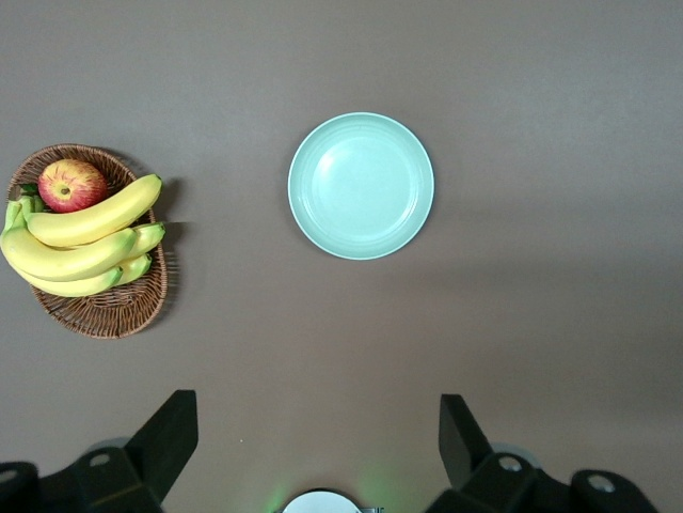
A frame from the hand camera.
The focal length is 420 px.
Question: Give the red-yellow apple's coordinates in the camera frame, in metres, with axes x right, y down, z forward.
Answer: (-0.345, -0.097, 0.519)

